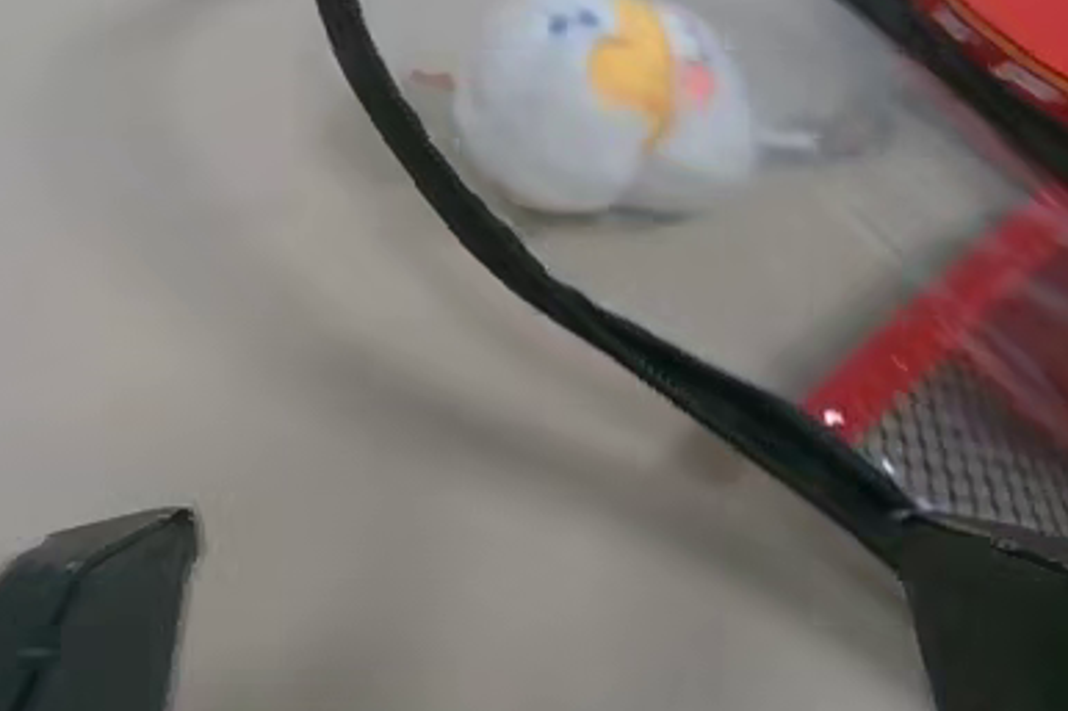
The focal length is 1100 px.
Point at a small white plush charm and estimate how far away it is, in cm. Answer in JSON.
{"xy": [599, 95], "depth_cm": 21.5}
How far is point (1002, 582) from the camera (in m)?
0.084
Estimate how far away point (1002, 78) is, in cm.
26.5
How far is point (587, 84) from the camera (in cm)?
21.5
